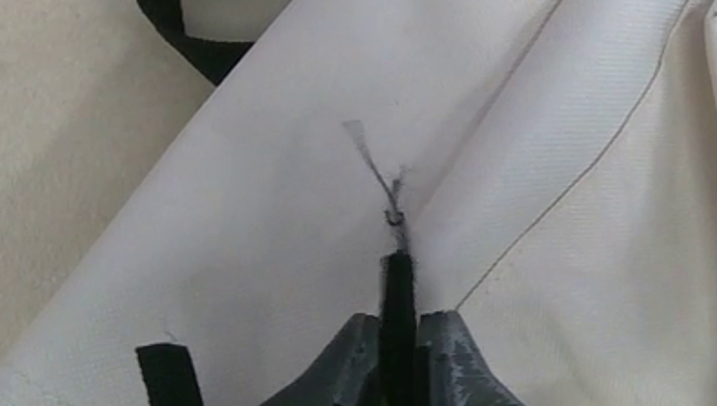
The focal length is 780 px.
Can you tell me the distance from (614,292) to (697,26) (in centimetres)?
6.8

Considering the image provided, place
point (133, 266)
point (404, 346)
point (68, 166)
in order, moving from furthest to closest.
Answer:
point (68, 166) > point (133, 266) > point (404, 346)

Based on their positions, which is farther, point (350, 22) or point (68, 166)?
point (68, 166)

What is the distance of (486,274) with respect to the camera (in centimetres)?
16.6

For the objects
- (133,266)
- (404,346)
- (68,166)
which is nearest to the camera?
(404,346)

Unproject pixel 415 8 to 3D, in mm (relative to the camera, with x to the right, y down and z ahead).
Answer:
(13, -44, 178)

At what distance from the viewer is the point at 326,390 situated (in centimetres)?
10.3

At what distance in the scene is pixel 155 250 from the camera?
0.547 feet

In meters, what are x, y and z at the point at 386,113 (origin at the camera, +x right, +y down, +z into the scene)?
(0.007, -0.020, 0.174)

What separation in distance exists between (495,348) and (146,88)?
0.117 m

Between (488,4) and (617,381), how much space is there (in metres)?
0.091

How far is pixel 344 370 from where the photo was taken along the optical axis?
4.39 inches

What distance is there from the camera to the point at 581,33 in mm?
172

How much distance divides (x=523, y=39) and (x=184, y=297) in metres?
0.093

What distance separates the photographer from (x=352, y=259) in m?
0.169

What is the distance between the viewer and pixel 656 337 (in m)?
0.173

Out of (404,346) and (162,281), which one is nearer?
(404,346)

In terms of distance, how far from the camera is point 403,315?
0.144 m

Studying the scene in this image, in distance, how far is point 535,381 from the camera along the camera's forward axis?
168 mm

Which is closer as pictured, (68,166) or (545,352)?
(545,352)

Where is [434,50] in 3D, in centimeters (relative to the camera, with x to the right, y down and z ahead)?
(1.7, -3.5, 17.6)
